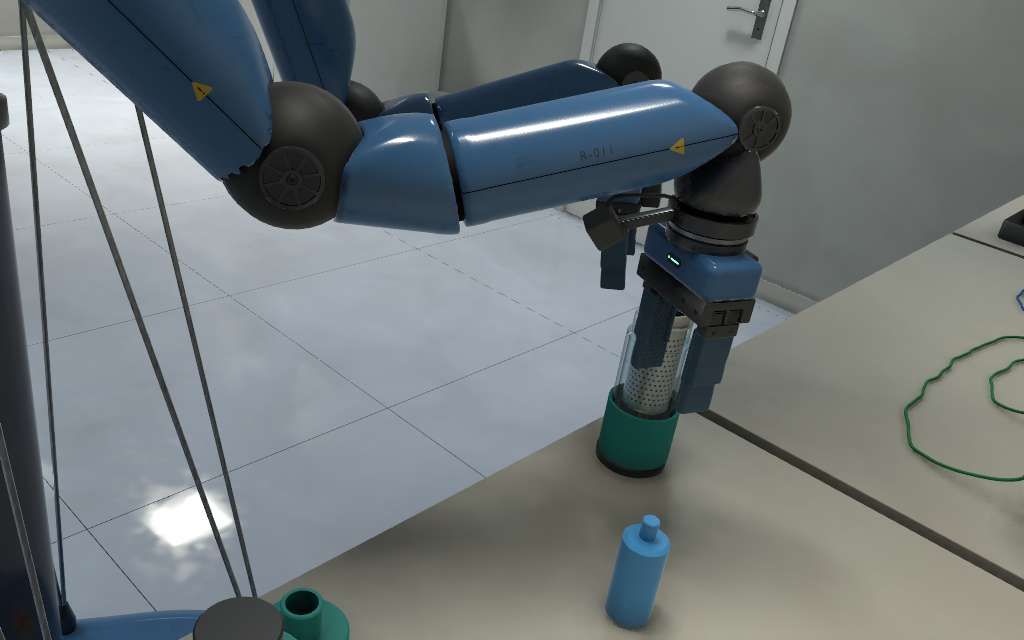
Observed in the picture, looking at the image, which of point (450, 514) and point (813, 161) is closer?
point (450, 514)

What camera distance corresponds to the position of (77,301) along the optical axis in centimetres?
269.2

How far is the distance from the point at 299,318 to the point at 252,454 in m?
0.73

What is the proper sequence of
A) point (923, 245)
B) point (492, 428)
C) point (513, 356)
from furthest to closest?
point (923, 245), point (513, 356), point (492, 428)

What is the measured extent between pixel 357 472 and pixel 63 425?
72.4 centimetres

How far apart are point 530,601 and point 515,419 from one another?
171.1 centimetres

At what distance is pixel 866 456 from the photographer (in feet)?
3.35

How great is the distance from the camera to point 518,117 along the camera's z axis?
1.976 ft

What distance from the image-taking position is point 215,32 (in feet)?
1.69

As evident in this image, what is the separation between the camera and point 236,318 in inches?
107.76

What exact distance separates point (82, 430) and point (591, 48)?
8.288 feet

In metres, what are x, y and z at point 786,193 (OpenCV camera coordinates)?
(1.024, -0.472, 3.292)

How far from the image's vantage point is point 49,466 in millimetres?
2006

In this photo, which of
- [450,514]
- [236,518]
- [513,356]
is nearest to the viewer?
[450,514]

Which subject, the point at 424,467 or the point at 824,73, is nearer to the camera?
the point at 424,467

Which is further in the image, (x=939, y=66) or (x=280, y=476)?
(x=939, y=66)

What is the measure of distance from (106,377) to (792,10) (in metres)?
2.52

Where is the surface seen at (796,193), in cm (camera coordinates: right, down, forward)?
(105.3, -46.8, 326.6)

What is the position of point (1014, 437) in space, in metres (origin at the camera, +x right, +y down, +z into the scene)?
(0.632, 0.148, 1.110)

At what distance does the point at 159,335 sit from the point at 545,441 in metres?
1.18

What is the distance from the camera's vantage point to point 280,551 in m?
1.87

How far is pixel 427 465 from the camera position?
7.246 feet

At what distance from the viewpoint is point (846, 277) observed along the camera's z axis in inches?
126.54
